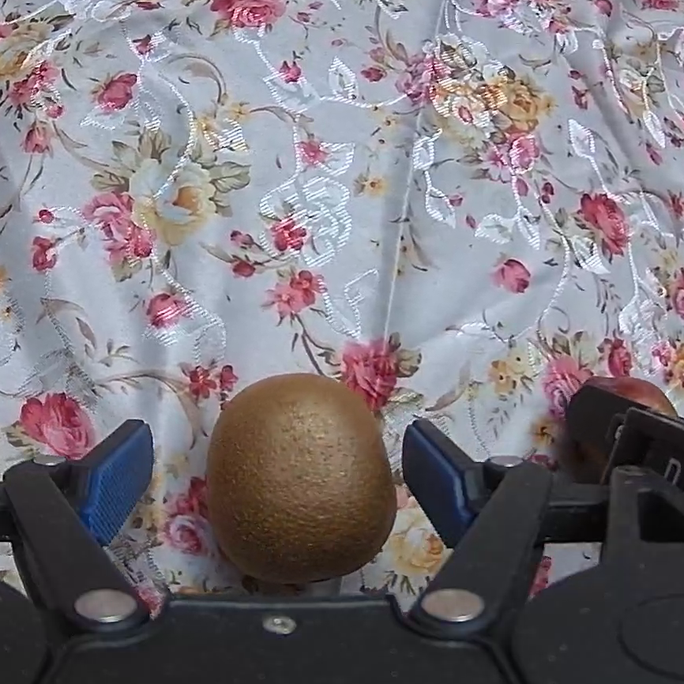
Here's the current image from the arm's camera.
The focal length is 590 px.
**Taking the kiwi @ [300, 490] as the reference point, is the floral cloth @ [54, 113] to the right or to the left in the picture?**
Left

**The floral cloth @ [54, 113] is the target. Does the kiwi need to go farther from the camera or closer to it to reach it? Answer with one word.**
Farther

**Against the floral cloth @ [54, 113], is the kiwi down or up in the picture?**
Down

